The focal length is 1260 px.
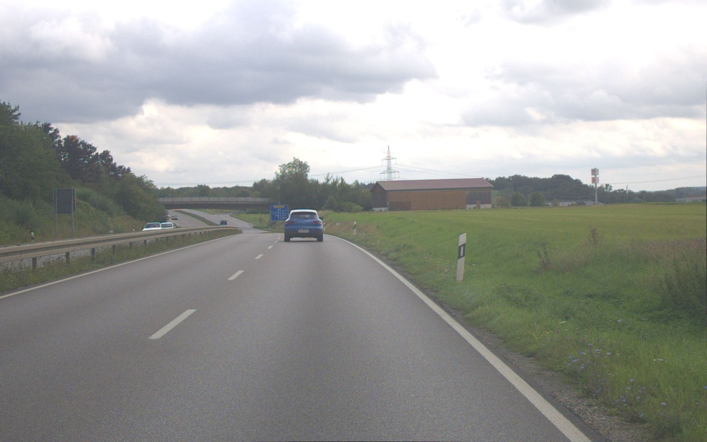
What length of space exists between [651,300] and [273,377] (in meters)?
9.79

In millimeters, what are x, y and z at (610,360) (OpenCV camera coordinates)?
(2458, 1350, 11960)

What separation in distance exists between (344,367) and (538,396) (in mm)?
2440

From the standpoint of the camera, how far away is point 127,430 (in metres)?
8.48

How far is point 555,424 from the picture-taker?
879cm

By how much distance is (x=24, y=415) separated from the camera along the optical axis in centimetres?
905

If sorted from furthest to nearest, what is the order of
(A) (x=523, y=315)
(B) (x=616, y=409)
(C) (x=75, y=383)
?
(A) (x=523, y=315), (C) (x=75, y=383), (B) (x=616, y=409)

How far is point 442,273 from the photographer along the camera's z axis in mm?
26522

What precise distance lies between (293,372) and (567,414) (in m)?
3.17

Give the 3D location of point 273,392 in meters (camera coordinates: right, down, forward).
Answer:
(-0.64, 1.44, 10.36)

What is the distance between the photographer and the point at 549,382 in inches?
443

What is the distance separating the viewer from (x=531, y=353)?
13275 millimetres

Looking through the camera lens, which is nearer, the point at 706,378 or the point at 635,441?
the point at 635,441

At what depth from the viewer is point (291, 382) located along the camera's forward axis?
35.9ft

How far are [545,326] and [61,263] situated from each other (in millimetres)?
18227

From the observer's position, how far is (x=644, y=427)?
8.74 metres

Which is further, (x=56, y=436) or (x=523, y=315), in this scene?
(x=523, y=315)

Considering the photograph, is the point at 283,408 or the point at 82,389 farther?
the point at 82,389

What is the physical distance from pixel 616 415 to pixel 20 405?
448cm

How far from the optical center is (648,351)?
12.6 m

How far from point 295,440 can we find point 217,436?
0.55m

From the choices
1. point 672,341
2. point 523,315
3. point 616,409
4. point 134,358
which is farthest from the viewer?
point 523,315

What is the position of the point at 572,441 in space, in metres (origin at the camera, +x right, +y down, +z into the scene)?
(1.43, 1.45, 8.18)
